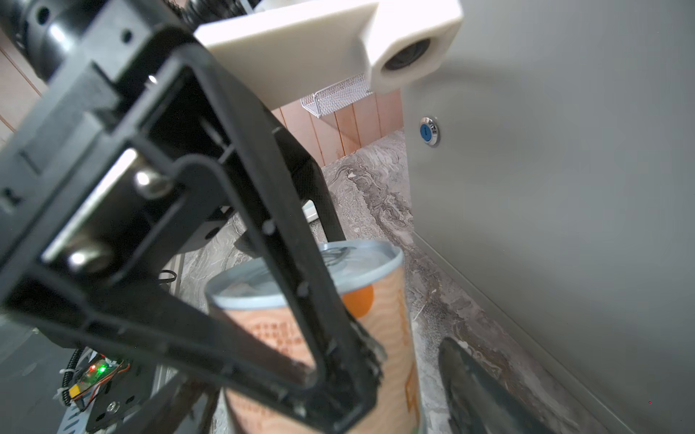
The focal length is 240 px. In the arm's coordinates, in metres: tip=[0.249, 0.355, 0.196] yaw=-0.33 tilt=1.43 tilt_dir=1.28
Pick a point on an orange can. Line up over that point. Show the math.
Orange can: at (244, 296)
Spot straight below the gripper: (327, 350)
Offset right in the image ≈ -0.011 m
Offset up in the image ≈ -0.006 m (measured in the arm's xy plane; from this camera angle, the point appears above the landing spot)
Image right, in the arm's axes = (cos(yaw), sin(yaw)) = (cos(-0.33), sin(-0.33)) = (0.946, -0.324)
Image up, in the arm's axes = (-sin(yaw), cos(yaw)) = (0.324, 0.946)
Move = offset right * image right + offset up * image up = -0.011 * (0.946, -0.324) + (-0.006) * (0.324, 0.946) = (-0.012, -0.002) m
Target = tip + move = (0.249, 0.355) + (-0.012, -0.002) = (0.237, 0.353) m
Length of the move = sqrt((-0.012)^2 + (-0.002)^2) = 0.012 m
Lined up to begin with (within 0.02 m)? 0.012 < 0.02, so yes
